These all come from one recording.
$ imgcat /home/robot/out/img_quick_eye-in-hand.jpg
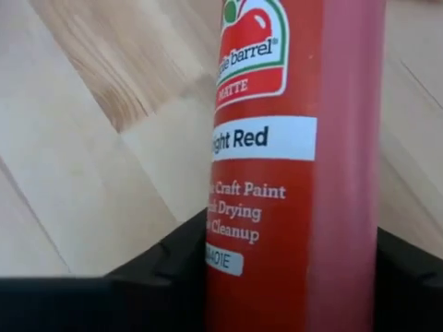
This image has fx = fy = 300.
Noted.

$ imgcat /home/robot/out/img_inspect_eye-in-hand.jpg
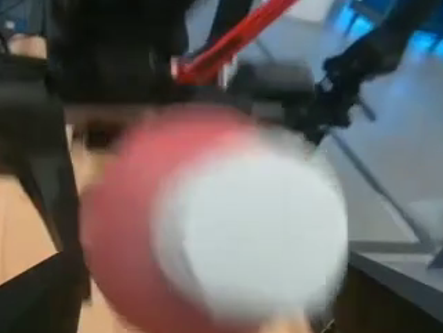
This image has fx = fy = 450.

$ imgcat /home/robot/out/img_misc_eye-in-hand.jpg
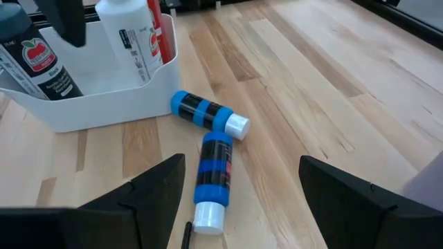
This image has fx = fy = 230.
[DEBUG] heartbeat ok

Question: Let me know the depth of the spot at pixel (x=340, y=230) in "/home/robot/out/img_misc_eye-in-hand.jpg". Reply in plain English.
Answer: By my estimate, the spot at pixel (x=340, y=230) in "/home/robot/out/img_misc_eye-in-hand.jpg" is 76mm from the camera.

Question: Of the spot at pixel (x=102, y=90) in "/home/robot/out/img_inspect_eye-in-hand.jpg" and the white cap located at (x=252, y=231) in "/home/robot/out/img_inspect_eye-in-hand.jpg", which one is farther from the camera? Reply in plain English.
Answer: Of the white cap located at (x=252, y=231) in "/home/robot/out/img_inspect_eye-in-hand.jpg" and the spot at pixel (x=102, y=90) in "/home/robot/out/img_inspect_eye-in-hand.jpg", the camera is farther from the spot at pixel (x=102, y=90) in "/home/robot/out/img_inspect_eye-in-hand.jpg".

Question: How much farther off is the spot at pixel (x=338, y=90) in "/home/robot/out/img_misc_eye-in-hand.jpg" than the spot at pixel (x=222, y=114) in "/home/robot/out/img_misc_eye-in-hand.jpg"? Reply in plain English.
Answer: Taking the spot at pixel (x=222, y=114) in "/home/robot/out/img_misc_eye-in-hand.jpg" as the reference, the spot at pixel (x=338, y=90) in "/home/robot/out/img_misc_eye-in-hand.jpg" is farther away by 67mm.

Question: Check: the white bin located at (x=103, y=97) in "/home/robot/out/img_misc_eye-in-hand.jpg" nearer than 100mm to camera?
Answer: Nope

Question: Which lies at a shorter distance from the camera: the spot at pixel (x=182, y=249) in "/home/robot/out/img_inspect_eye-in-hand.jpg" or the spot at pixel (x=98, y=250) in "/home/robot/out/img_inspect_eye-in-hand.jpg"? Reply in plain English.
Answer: Between the spot at pixel (x=182, y=249) in "/home/robot/out/img_inspect_eye-in-hand.jpg" and the spot at pixel (x=98, y=250) in "/home/robot/out/img_inspect_eye-in-hand.jpg", the one more in the foreground is the spot at pixel (x=182, y=249) in "/home/robot/out/img_inspect_eye-in-hand.jpg".

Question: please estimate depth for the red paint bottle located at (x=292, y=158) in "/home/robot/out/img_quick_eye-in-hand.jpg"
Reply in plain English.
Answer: Relative to the camera, the red paint bottle located at (x=292, y=158) in "/home/robot/out/img_quick_eye-in-hand.jpg" sits at a depth of 63mm.

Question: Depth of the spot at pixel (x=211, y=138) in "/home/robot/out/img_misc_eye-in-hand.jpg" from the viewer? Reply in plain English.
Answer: The range from the camera to the spot at pixel (x=211, y=138) in "/home/robot/out/img_misc_eye-in-hand.jpg" is 242mm.

